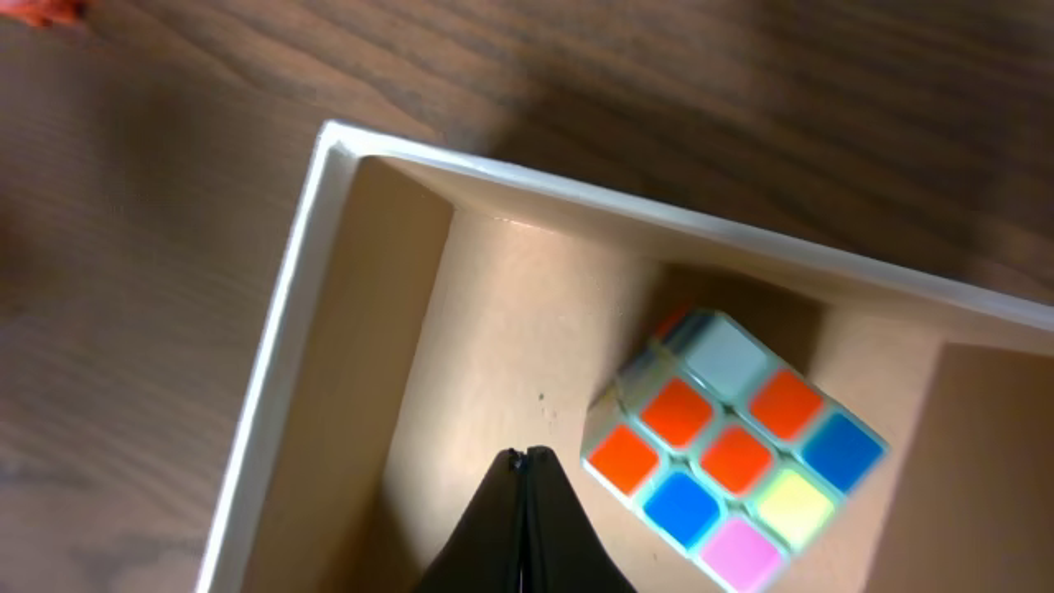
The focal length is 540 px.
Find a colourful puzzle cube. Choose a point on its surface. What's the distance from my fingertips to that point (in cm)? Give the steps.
Where the fingertips would meet: pixel (520, 490), depth ≈ 9.5 cm
Colourful puzzle cube: pixel (743, 445), depth ≈ 13.5 cm
Ahead = object depth - fingertip depth = 13.5 - 9.5 = 4.0 cm
Right of the fingertips ≈ 5.7 cm
Down from the fingertips ≈ 0.4 cm
Straight-line distance = sqrt(ahead^2 + right^2 + down^2) = sqrt(4.0^2 + 5.7^2 + 0.4^2) = 7.0 cm
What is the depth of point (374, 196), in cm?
12.4
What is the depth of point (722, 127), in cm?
19.5
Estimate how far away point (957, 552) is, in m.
0.158
